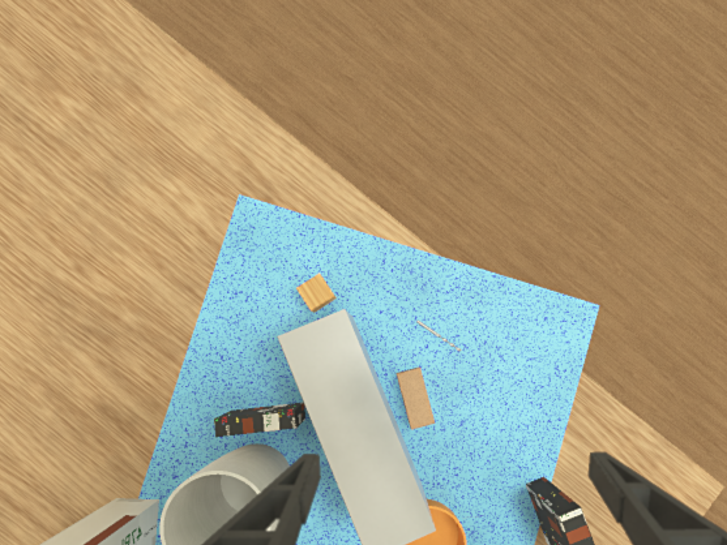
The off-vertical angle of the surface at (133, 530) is 0°.
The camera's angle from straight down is 8°.
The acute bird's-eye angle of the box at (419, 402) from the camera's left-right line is 76°.
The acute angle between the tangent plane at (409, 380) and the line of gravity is 89°.
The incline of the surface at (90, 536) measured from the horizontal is 90°.
